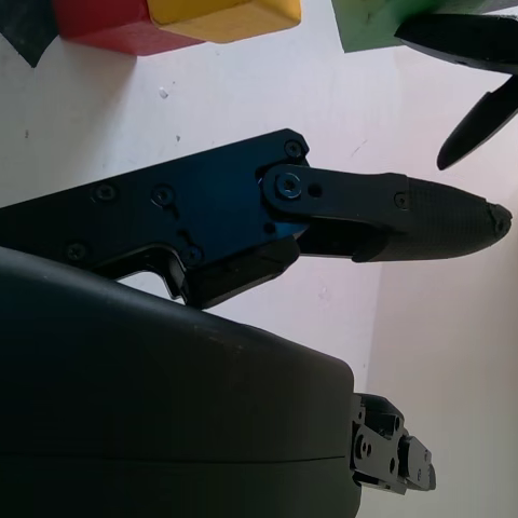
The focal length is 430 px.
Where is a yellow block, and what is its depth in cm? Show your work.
Location: (209, 21)
Edges: (154, 21), (299, 21)
Size in the image = 299 − 154 = 145 px
Physical size ≈ 5.7 cm
Distance from the camera = focal length × physical size / size in the image = 430 × 5.7 / 145 = 16.9 cm
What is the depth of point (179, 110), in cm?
24.0
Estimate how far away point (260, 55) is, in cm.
32.1
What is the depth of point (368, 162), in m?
0.557
